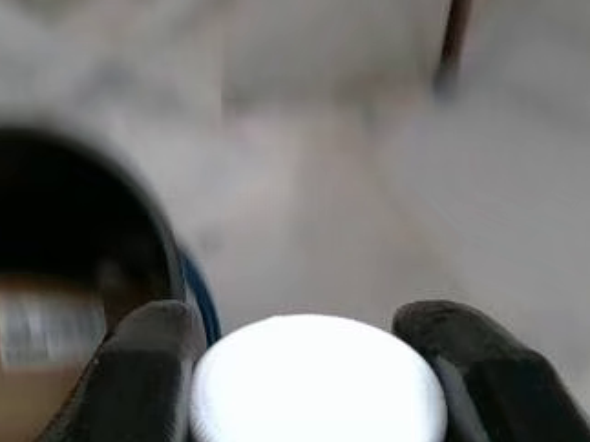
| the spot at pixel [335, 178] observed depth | 0.827 meters |
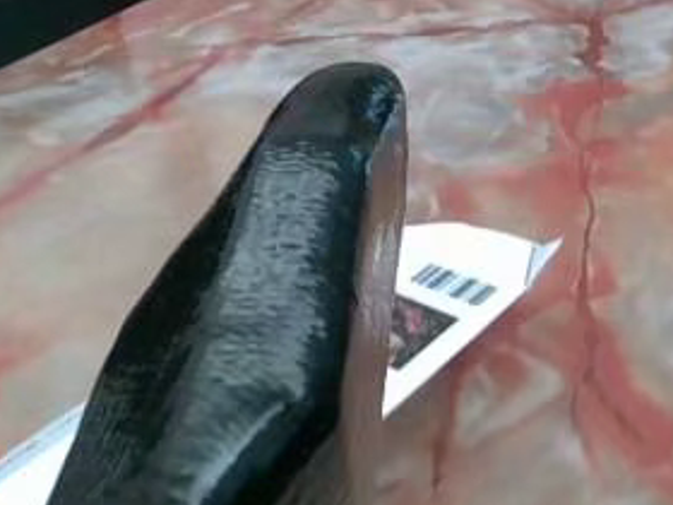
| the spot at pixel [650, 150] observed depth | 0.426 meters |
